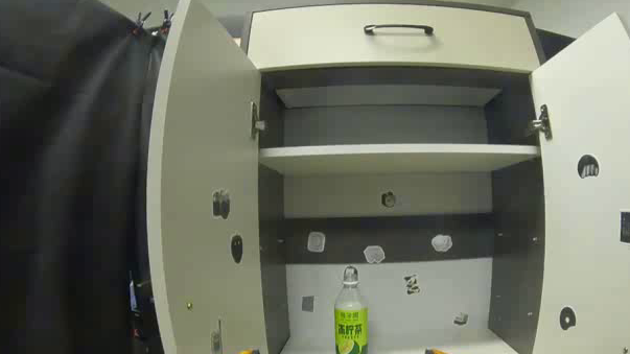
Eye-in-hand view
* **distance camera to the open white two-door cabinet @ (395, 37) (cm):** 49.7
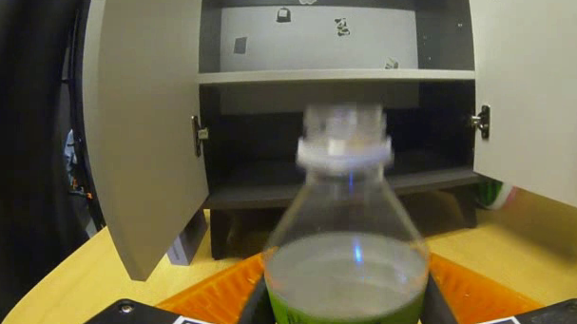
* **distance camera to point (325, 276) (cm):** 10.2
